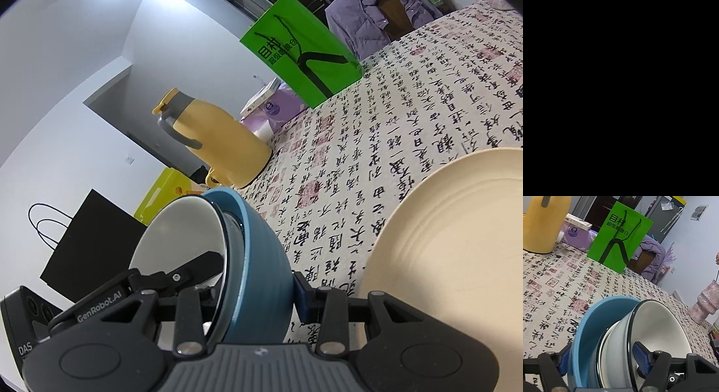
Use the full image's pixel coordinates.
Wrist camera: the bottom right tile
Q1. From this vantage point, how far off is the white bowl located at (660, 329)?
A1. The white bowl located at (660, 329) sits about 177 millimeters away.

Q2. From this vantage point, how far off is the surface at (620, 246)?
A2. The surface at (620, 246) sits about 657 millimeters away.

Q3. From this vantage point, how far off is the yellow jug located at (548, 211)?
A3. The yellow jug located at (548, 211) sits about 393 millimeters away.

Q4. From this vantage point, how far off is the surface at (672, 292)?
A4. The surface at (672, 292) sits about 1917 millimeters away.

Q5. From this vantage point, how far off is the surface at (643, 254)?
A5. The surface at (643, 254) sits about 1379 millimeters away.

